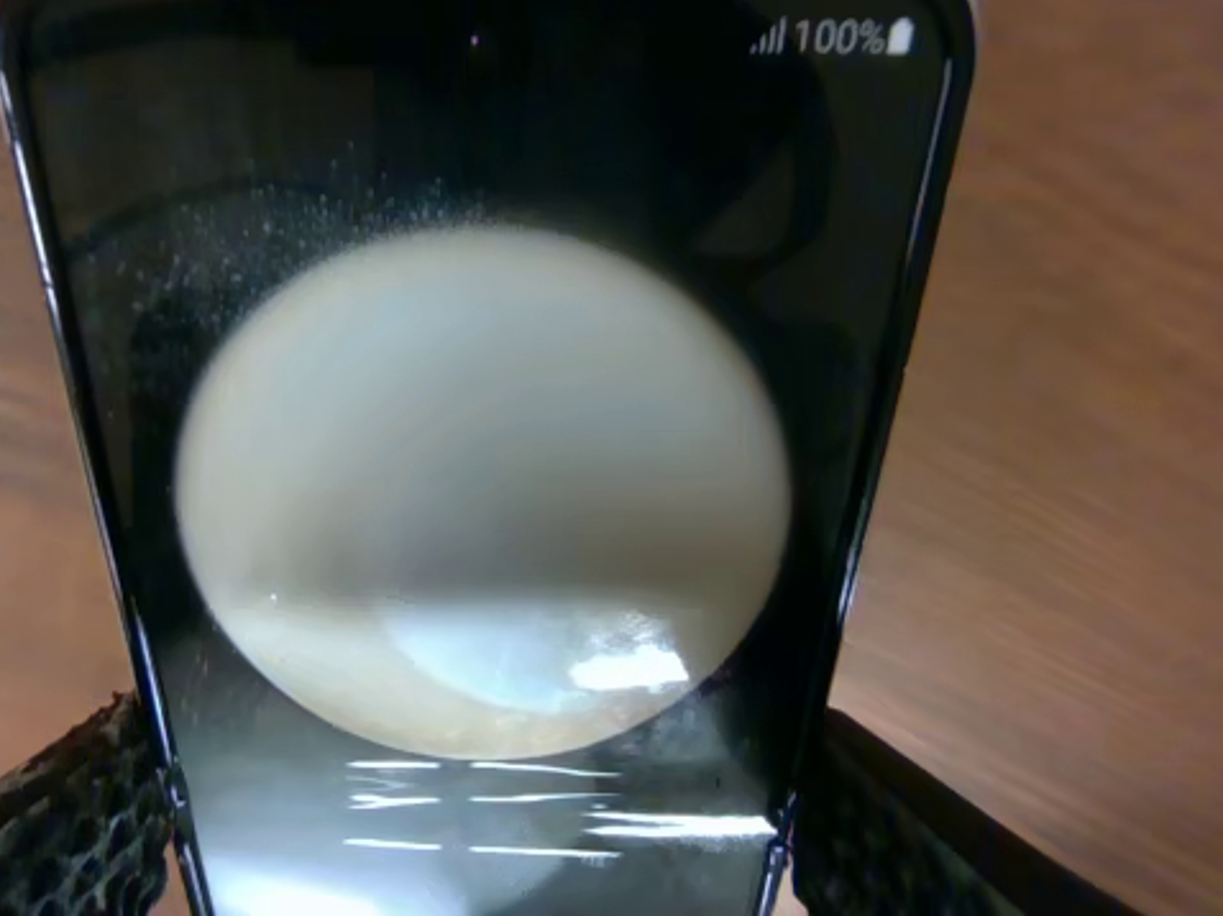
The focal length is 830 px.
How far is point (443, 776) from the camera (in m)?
0.09
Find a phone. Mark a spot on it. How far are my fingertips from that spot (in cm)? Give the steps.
Where the fingertips would meet: pixel (489, 750), depth ~ 9.5 cm
Phone: pixel (259, 134), depth ~ 6.5 cm
Ahead = object depth - fingertip depth = 6.5 - 9.5 = -3.0 cm
Right of the fingertips ~ -1.8 cm
Down from the fingertips ~ -5.9 cm
Distance = sqrt(ahead**2 + right**2 + down**2) = sqrt((-3.0)**2 + (-1.8)**2 + (-5.9)**2) = 6.9 cm
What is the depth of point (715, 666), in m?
0.08
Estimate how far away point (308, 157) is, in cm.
6.6
